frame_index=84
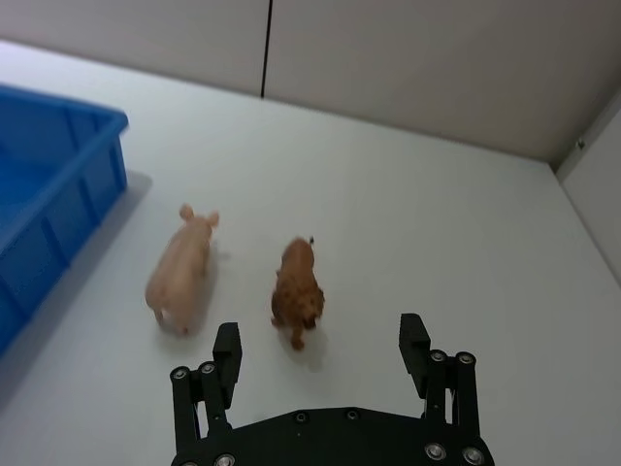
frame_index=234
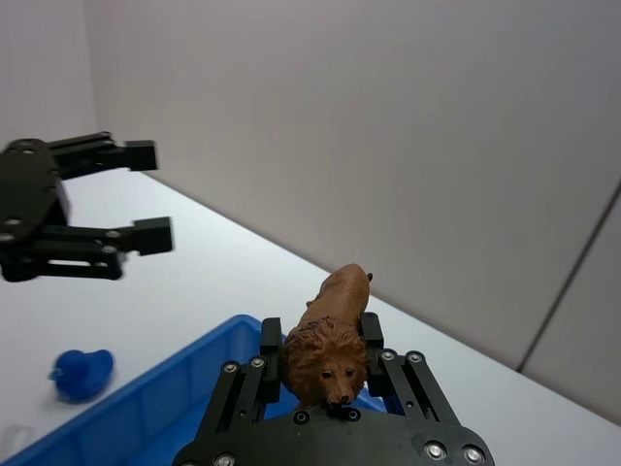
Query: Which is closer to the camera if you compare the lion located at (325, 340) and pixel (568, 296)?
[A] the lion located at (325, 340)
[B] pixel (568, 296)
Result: [A]
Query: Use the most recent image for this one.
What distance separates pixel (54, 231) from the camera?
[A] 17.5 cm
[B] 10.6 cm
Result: [A]
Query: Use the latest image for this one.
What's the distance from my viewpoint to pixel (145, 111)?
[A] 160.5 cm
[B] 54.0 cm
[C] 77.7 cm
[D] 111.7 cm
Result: [C]
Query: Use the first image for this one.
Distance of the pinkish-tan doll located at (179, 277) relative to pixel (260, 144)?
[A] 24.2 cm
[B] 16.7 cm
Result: [A]
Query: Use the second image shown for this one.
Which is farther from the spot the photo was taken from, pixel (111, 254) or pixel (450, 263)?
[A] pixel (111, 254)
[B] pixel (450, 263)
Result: [B]
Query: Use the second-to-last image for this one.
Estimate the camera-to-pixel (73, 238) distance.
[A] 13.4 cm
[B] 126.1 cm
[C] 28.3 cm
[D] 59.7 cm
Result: [C]
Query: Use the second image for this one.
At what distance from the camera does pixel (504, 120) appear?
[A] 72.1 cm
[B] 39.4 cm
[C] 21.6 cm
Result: [B]
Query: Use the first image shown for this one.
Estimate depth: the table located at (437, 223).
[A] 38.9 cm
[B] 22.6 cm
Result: [A]
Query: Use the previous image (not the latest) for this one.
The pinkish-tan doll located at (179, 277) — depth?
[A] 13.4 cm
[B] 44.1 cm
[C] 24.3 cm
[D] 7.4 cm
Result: [C]
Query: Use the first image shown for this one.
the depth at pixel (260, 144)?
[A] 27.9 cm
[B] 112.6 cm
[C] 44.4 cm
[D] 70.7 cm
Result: [C]
